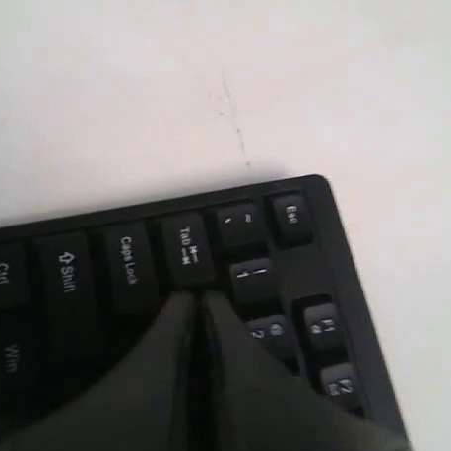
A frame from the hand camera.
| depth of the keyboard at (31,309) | 14.5 centimeters. |
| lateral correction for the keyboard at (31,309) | Left. |
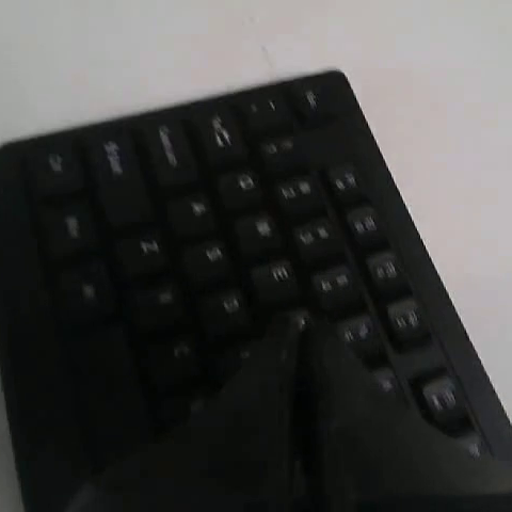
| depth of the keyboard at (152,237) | 17.7 centimeters. |
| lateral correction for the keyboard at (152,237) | Left. |
